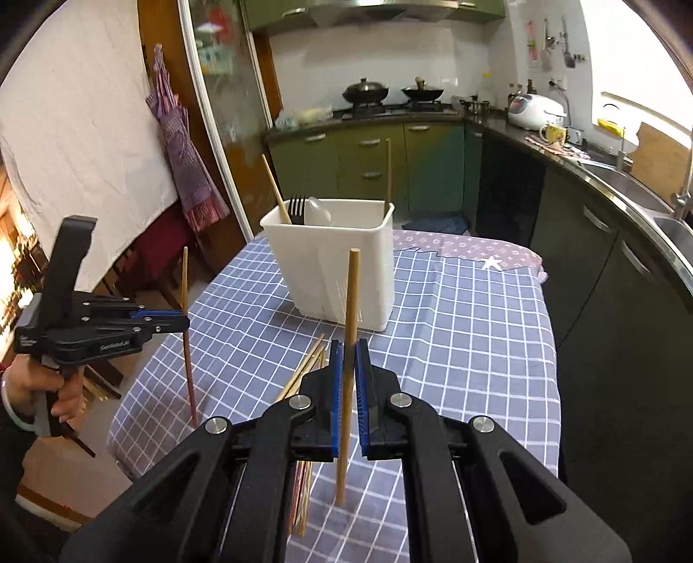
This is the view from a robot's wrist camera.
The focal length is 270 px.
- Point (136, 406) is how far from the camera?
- about 28.7 cm
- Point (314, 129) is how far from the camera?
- about 144.7 cm
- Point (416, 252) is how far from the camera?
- about 45.6 cm
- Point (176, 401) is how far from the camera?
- about 29.6 cm
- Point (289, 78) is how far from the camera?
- about 158.7 cm
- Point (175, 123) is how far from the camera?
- about 86.3 cm
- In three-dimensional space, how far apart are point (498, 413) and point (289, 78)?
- about 230.3 cm
